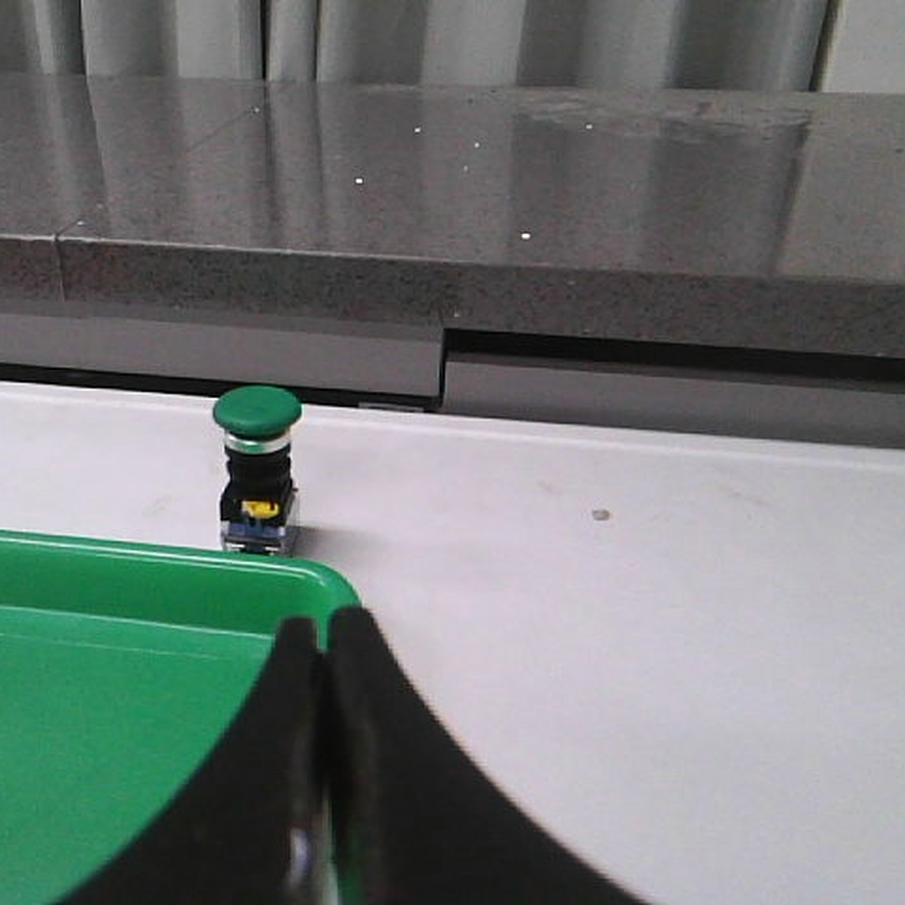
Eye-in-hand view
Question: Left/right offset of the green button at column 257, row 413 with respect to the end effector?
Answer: Left 3.0 centimetres

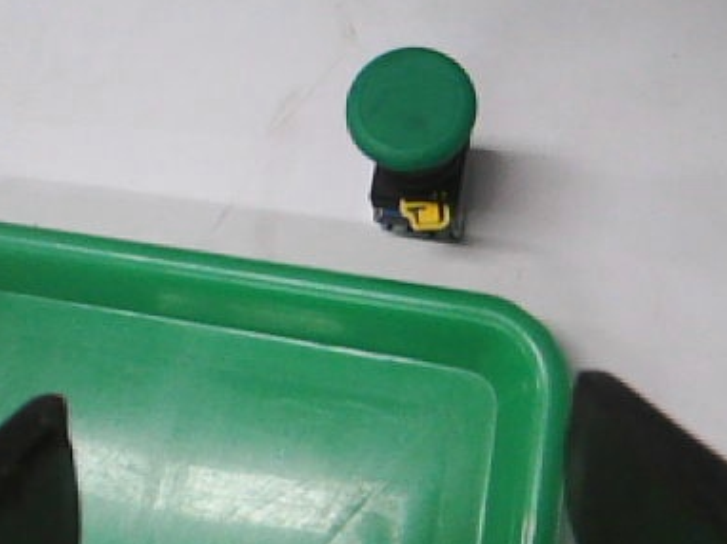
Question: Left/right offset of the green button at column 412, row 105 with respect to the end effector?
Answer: Right 2.5 centimetres

